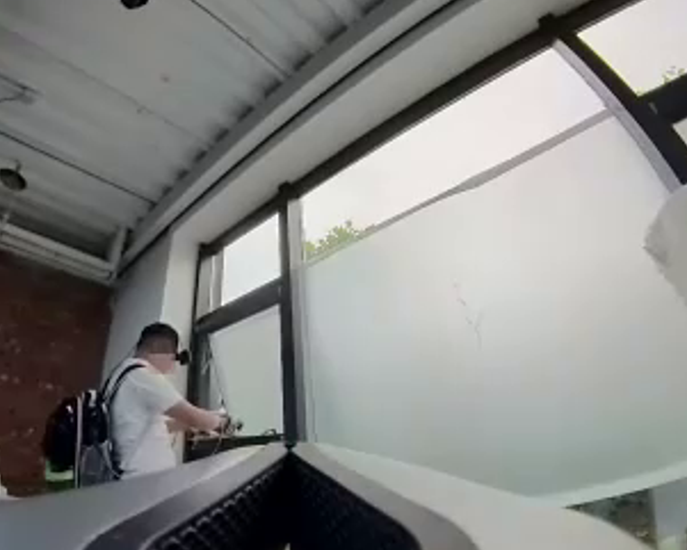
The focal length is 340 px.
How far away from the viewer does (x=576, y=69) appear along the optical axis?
3.861ft

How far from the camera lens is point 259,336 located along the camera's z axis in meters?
1.881

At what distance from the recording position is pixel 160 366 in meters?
1.359

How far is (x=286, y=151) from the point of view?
180.0 centimetres

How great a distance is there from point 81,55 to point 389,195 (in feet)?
5.733

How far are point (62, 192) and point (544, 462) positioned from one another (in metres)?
3.165

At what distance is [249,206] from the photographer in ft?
7.095

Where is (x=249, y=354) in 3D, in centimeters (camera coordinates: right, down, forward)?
(-52.6, 45.6, 188.3)

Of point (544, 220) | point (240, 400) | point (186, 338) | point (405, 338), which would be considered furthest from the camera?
point (186, 338)

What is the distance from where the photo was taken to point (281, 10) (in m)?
1.378

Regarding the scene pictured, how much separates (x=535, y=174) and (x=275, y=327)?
140.6 cm

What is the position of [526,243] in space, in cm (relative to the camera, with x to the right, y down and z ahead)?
(63.8, -11.1, 115.4)

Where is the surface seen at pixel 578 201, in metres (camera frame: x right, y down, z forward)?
(0.805, -0.247, 1.072)

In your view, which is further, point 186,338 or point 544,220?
point 186,338

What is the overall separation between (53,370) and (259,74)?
8.485 ft

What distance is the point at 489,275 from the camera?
120.1cm

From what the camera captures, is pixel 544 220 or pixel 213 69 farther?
pixel 213 69

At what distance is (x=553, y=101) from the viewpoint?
4.061 ft

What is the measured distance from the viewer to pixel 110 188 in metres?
2.159

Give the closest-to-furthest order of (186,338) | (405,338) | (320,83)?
(405,338)
(320,83)
(186,338)

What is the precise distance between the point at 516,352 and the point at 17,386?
10.051ft

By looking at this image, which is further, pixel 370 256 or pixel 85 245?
pixel 85 245

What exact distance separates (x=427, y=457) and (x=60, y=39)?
2486 mm
